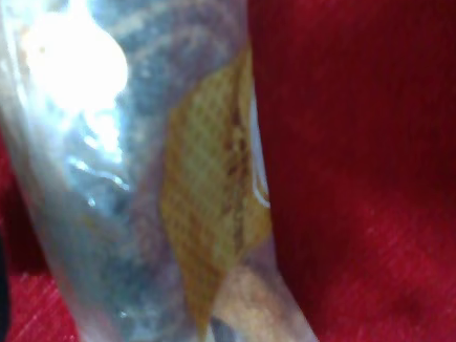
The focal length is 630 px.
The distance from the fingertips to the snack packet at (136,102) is 6 cm.
